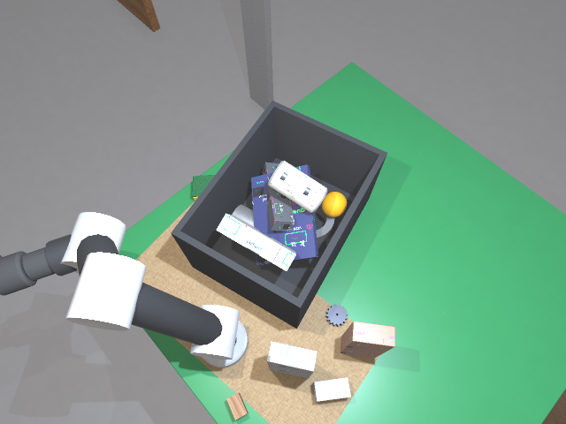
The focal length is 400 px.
I'd like the distance from the camera to the spot at (259, 107).
[A] 1080 mm
[B] 227 mm
[C] 2354 mm
[D] 495 mm
=> C
How far is the spot at (337, 184) away from the box near (291, 359)?
[A] 513 mm
[B] 323 mm
[C] 813 mm
=> A
how much further is the spot at (469, 352) than the box near (291, 359) from the cam
[A] 87 mm
[B] 181 mm
=> B
The spot at (243, 185) is less than 2000 mm from camera, true?
[A] No
[B] Yes
=> B
Which sits closer to the camera, the spot at (197, 363) or the spot at (43, 213), in this frame?
[A] the spot at (43, 213)
[B] the spot at (197, 363)
=> B
